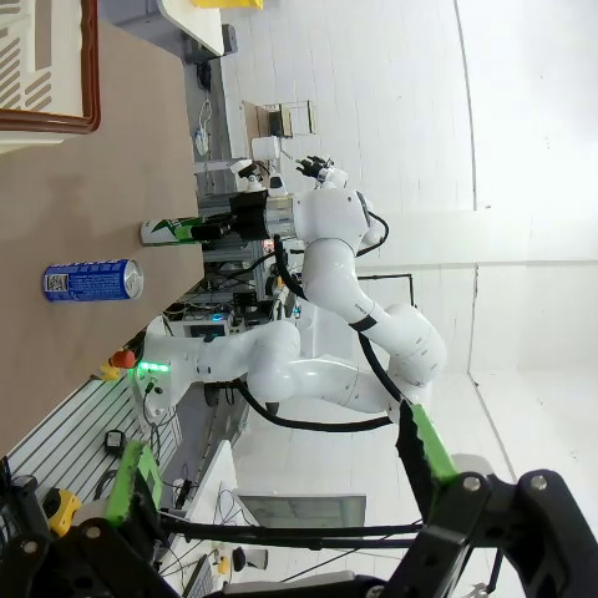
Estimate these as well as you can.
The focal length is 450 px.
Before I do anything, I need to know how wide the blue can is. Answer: 0.05 m
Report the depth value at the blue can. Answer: 0.55 m
